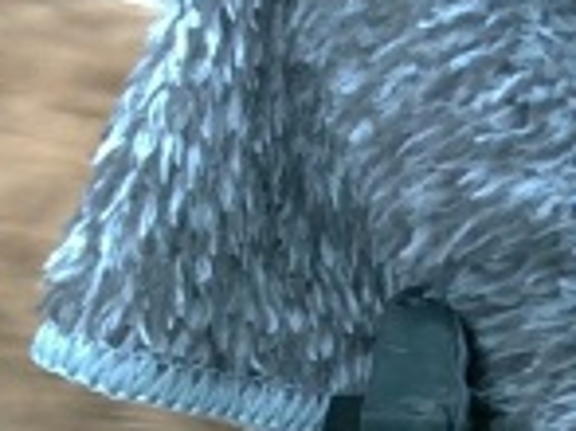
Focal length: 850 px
Range to pixel [240, 103], in m? Round it. Answer: 0.09
camera to pixel [519, 170] distance pls
Report lengths in m. Round it. Answer: 0.09
What depth would a depth sensor at the camera report for pixel [421, 295], in m? Round it. Answer: 0.09
Could you estimate how far pixel [276, 174] is from the camera, in m? Round it. Answer: 0.10
How far apart, point to point, are pixel [240, 103] and pixel [413, 158], in m? Round it. Answer: 0.02
Tell me if pixel [550, 413] is nearer to the camera than 0.21 meters. Answer: yes
Give me the depth of pixel [429, 327]. Report lengths in m. Round it. Answer: 0.09
